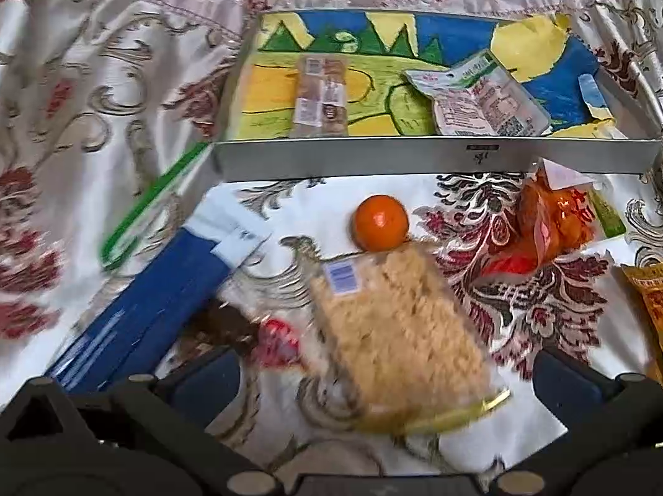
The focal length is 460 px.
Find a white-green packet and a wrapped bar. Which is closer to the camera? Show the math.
White-green packet: pixel (480, 97), depth ≈ 39.5 cm
Wrapped bar: pixel (320, 97), depth ≈ 33.7 cm
Compare the depths: 33.7 < 39.5
Closer: wrapped bar
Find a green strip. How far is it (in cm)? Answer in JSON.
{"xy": [148, 205], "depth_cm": 25.6}
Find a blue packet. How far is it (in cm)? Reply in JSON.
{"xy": [154, 311], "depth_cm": 20.2}
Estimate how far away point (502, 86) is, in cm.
37.9
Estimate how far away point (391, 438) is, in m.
0.206
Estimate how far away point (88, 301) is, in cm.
20.6
